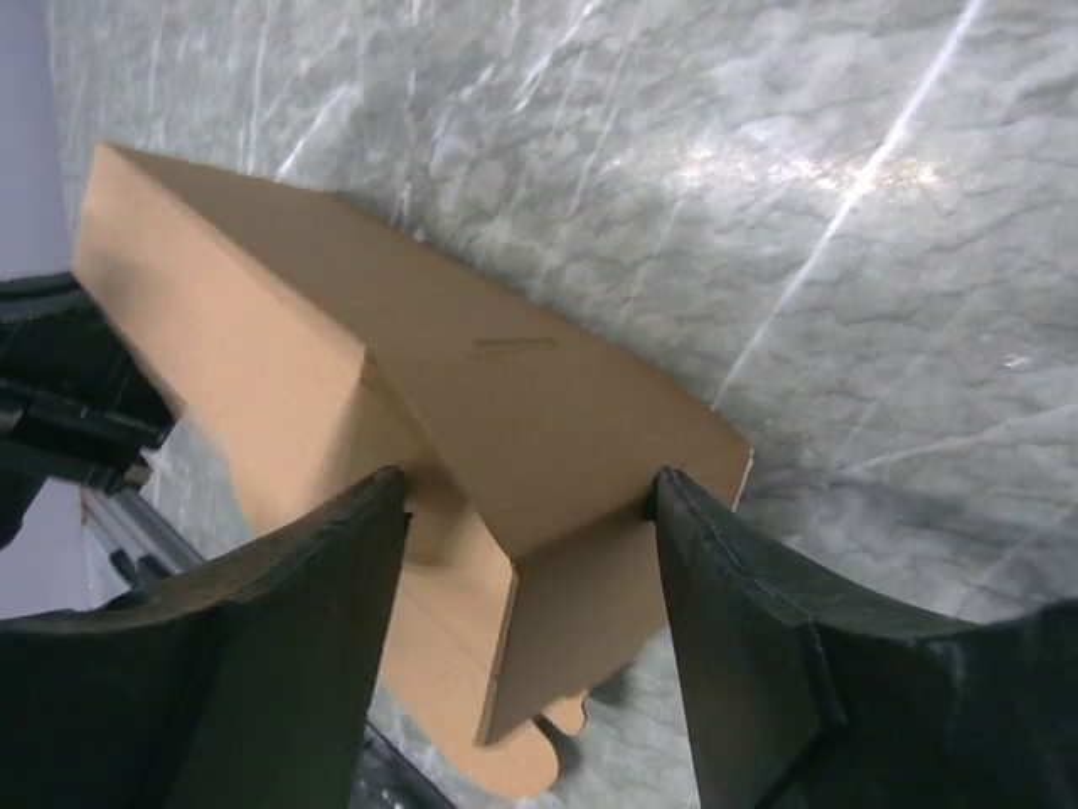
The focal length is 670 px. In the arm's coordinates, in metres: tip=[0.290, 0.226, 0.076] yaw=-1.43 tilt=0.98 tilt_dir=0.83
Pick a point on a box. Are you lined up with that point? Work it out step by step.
Box: pixel (304, 304)
Going straight down, the gripper lands at: (527, 483)
Error right in the image ≈ -0.049 m
Error up in the image ≈ 0.039 m
Image right, in the arm's axes = (cos(yaw), sin(yaw)) = (cos(-1.43), sin(-1.43)) = (0.140, -0.990)
Image up, in the arm's axes = (-sin(yaw), cos(yaw)) = (0.990, 0.140)
Move = error right × image right + error up × image up = -0.049 × (0.140, -0.990) + 0.039 × (0.990, 0.140) = (0.032, 0.054) m
Goal = tip + move = (0.290, 0.226) + (0.032, 0.054) = (0.322, 0.280) m
Length of the move = √(0.032² + 0.054²) = 0.063 m
Lined up (within 0.02 m)? 0.063 ≥ 0.02, so no
